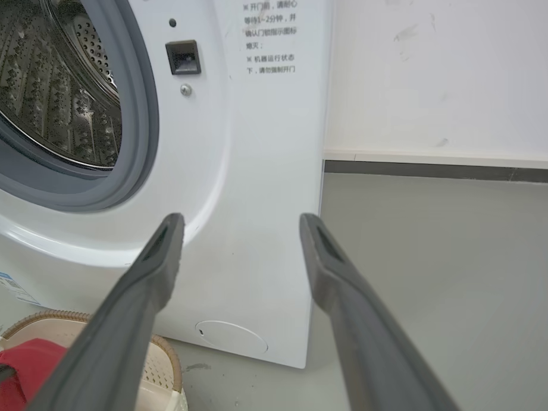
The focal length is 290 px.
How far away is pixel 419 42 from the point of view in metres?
0.686

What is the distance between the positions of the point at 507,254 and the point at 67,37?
1058mm

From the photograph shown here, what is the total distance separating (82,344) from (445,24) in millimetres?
835

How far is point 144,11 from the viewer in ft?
0.609

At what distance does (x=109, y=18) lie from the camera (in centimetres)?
18.9

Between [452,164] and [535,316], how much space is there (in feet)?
1.384

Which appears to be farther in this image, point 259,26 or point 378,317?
point 259,26

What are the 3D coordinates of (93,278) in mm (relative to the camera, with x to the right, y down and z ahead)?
(-271, 111, 408)

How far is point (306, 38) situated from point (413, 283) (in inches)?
22.92

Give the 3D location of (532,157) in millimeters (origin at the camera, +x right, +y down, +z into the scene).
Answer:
(653, -121, 798)

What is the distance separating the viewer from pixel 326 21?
16.1 cm

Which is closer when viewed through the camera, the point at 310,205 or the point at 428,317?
the point at 310,205

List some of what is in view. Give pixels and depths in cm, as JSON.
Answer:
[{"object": "visible drum", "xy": [35, 83], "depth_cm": 51.6}]

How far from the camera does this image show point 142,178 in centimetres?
28.6

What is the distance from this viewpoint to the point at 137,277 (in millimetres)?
79

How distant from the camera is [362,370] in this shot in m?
0.064

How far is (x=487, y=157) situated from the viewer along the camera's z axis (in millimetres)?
815

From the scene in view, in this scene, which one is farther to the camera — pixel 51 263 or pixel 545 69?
pixel 545 69
